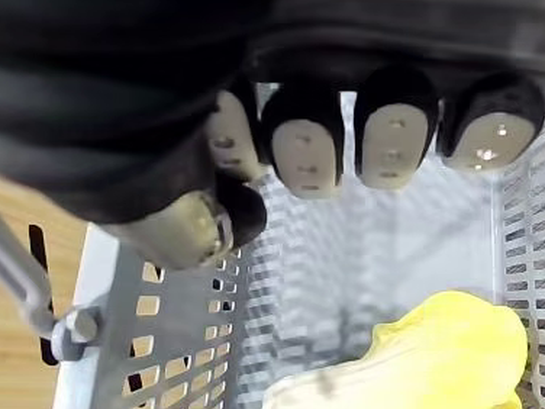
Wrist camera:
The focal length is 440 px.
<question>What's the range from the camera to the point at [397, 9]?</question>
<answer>It's 7.0 cm away.</answer>
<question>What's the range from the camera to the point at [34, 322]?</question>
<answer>It's 14.7 cm away.</answer>
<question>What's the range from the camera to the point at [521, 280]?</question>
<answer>It's 29.6 cm away.</answer>
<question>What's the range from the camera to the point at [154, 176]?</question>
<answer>It's 7.0 cm away.</answer>
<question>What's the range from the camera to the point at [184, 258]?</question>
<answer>It's 9.6 cm away.</answer>
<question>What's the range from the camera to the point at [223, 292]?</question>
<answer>It's 28.8 cm away.</answer>
